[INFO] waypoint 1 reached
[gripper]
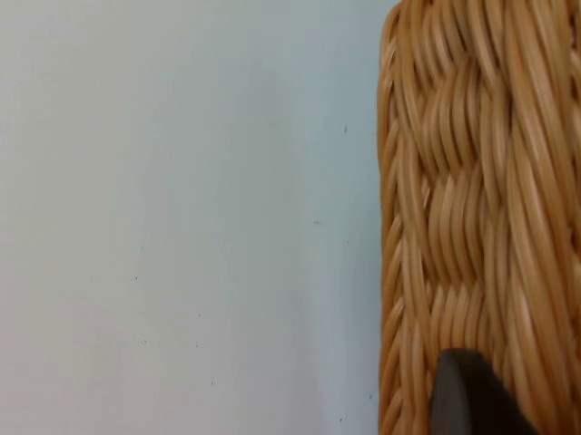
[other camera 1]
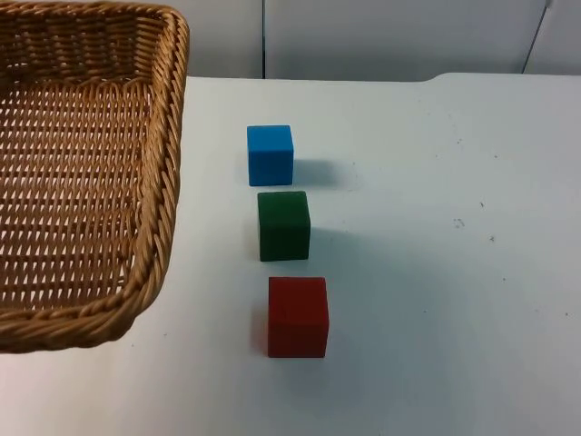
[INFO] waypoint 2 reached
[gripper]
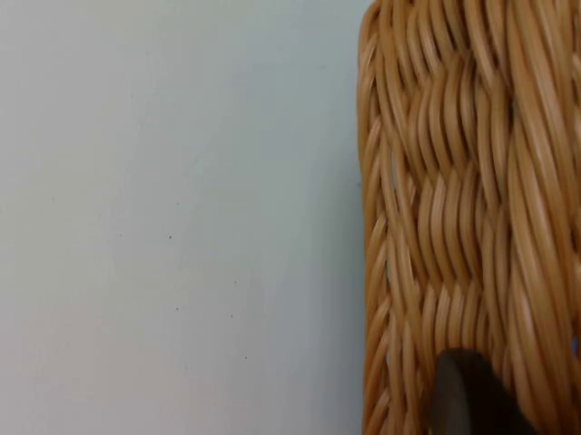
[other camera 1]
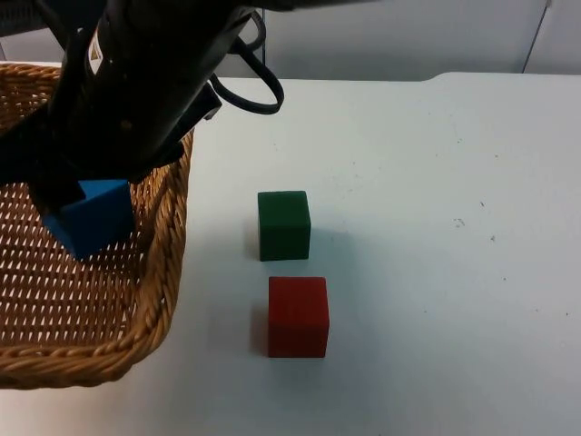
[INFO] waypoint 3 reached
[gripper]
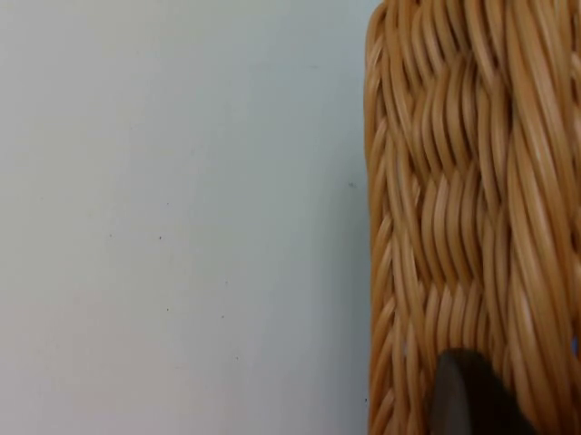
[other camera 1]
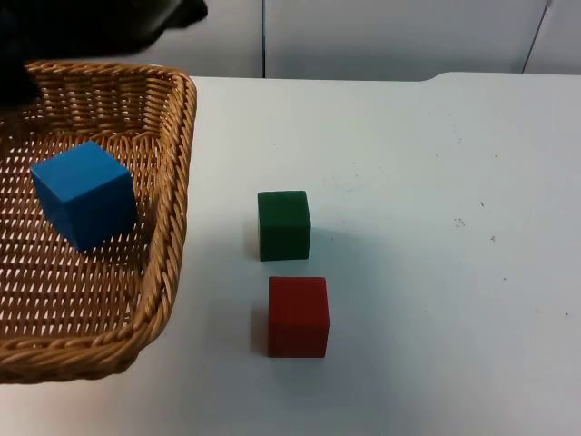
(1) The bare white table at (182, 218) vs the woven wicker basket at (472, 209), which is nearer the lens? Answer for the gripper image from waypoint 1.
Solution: the woven wicker basket
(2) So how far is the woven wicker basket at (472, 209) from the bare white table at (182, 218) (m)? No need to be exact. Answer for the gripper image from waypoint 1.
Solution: approx. 0.20 m
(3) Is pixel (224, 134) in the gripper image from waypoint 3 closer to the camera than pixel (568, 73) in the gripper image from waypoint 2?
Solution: nope
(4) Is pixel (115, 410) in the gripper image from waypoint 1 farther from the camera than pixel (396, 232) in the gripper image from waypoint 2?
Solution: yep
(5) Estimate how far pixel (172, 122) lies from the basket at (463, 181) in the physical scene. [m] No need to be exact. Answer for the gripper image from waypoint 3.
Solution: approx. 0.16 m
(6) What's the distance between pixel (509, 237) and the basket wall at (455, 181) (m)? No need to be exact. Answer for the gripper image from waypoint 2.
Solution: approx. 0.02 m
